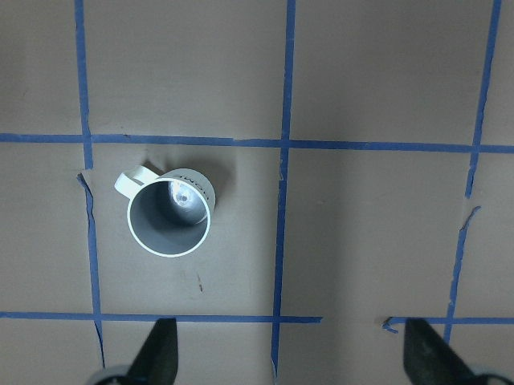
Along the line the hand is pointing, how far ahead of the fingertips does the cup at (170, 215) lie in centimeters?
Around 30.7 cm.
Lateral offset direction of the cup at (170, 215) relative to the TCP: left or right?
Left.
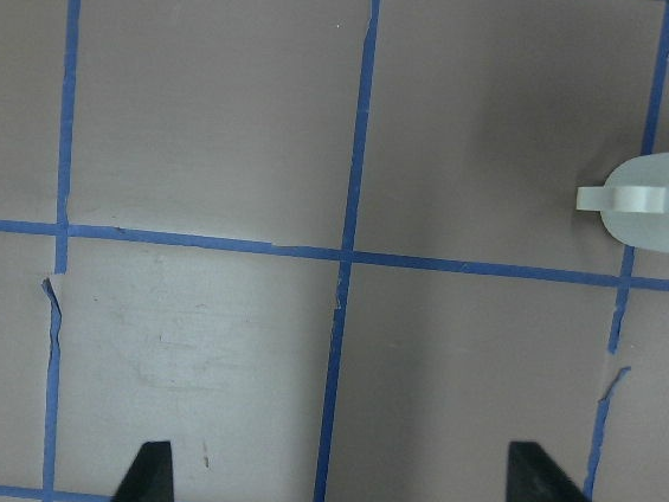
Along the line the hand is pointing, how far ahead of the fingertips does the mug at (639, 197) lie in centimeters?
Around 22.6 cm.
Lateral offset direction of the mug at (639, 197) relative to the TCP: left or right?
Right.
